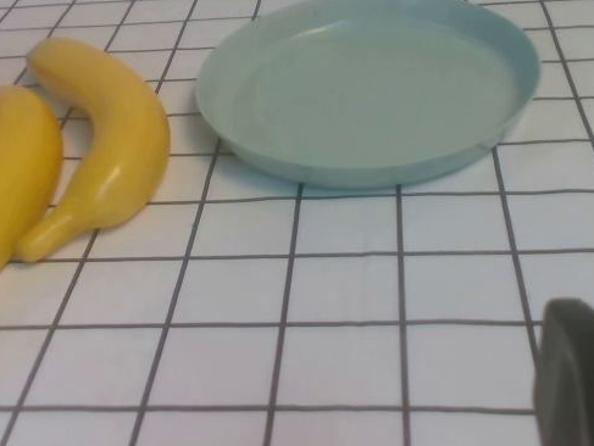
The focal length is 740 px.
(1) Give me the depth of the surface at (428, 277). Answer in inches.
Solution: approx. 13.2 inches
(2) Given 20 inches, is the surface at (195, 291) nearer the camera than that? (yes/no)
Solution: yes
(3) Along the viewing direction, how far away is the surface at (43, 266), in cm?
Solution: approx. 37.3 centimetres
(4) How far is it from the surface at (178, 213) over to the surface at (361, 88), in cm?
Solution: approx. 14.9 centimetres
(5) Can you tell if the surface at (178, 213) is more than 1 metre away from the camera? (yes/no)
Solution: no
